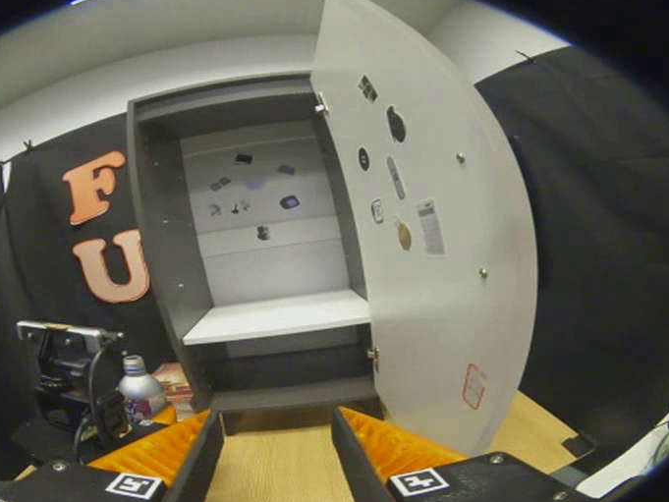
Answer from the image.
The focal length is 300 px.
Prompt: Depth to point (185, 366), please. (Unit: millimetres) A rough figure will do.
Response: 493 mm from the camera.

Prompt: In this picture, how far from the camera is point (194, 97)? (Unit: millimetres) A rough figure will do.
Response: 509 mm from the camera.

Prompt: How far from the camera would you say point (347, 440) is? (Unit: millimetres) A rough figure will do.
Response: Estimated at 102 mm.

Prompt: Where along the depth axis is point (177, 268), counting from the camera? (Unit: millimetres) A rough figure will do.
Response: It's about 575 mm away.

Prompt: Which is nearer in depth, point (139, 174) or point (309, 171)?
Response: Point (139, 174) is nearer.

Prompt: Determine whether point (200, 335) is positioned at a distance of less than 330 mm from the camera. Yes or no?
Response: no

